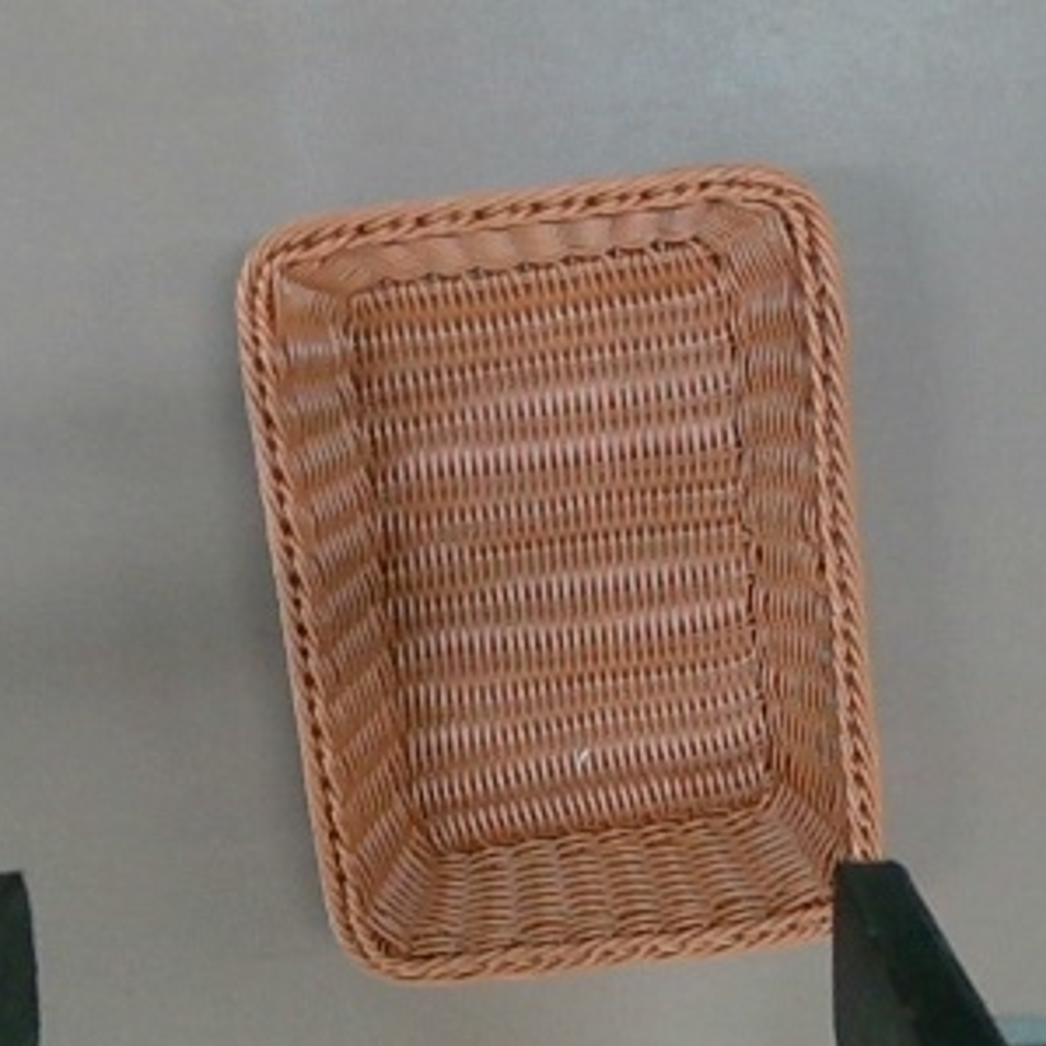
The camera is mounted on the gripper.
Q1. Exceeds 400 millimeters in width: the basket?
A1. No.

Q2. the depth at the basket, in mm?
A2. Estimated at 587 millimeters.

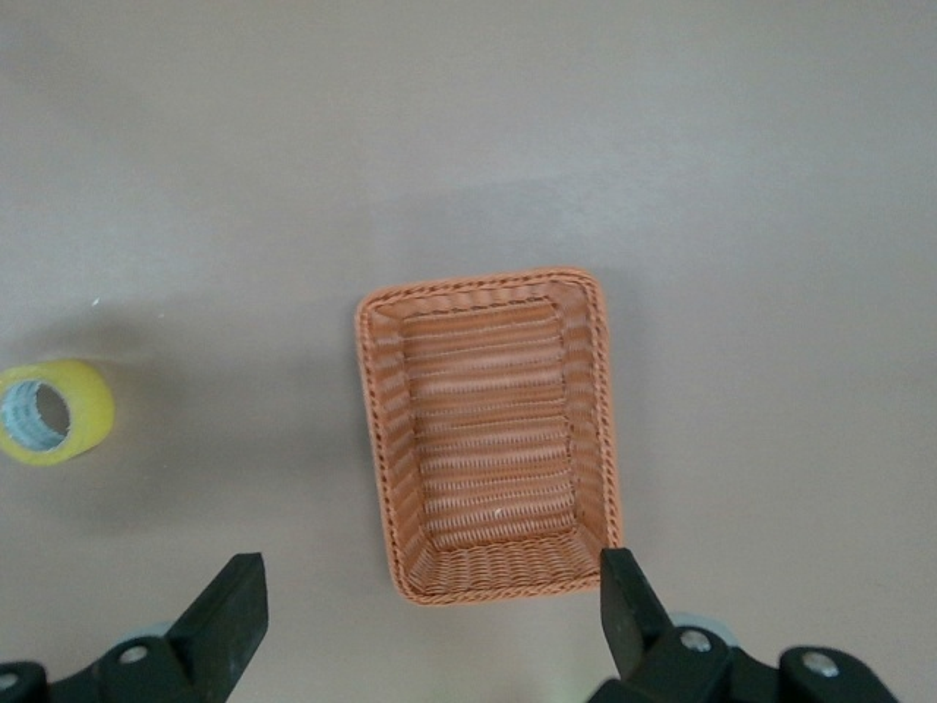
Q3. the depth at the basket, in mm?
A3. Estimated at 591 millimeters.

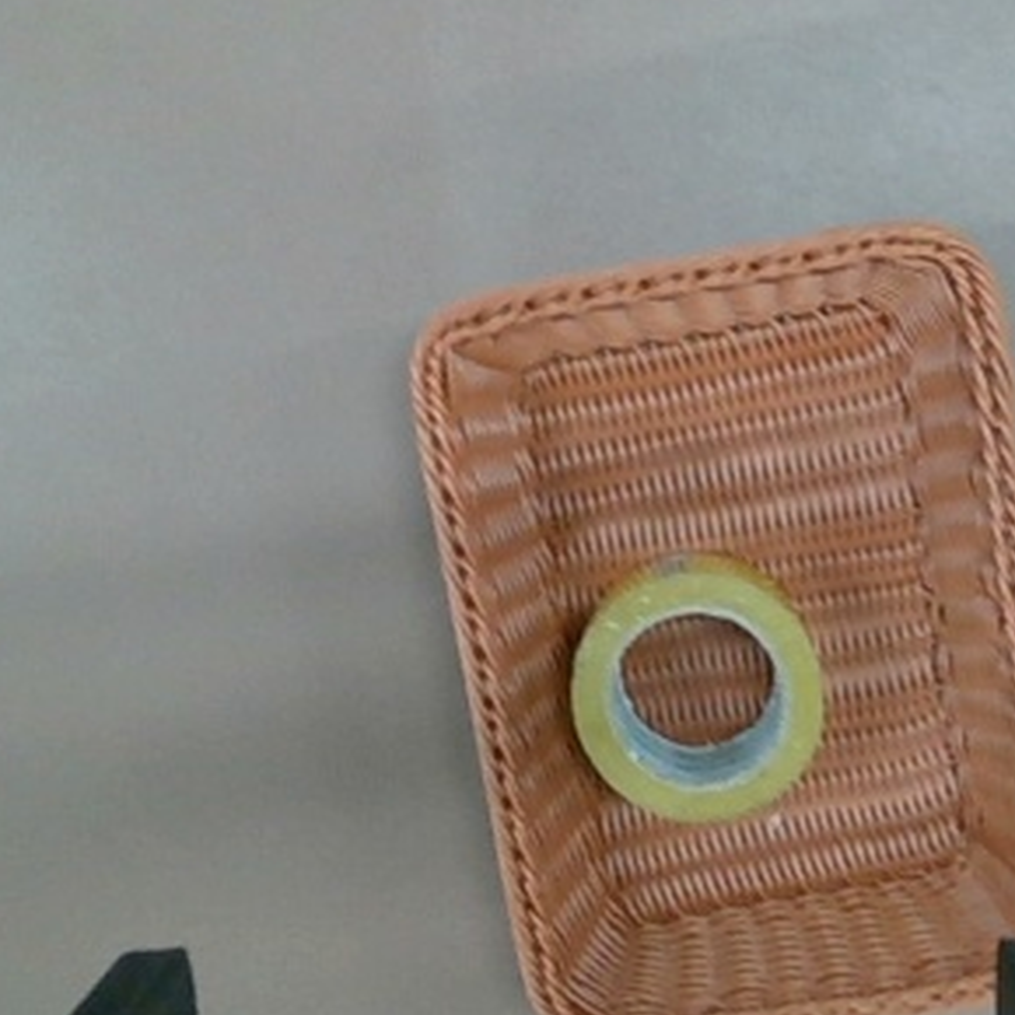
Q4. the depth at the basket, in mm?
A4. Estimated at 586 millimeters.

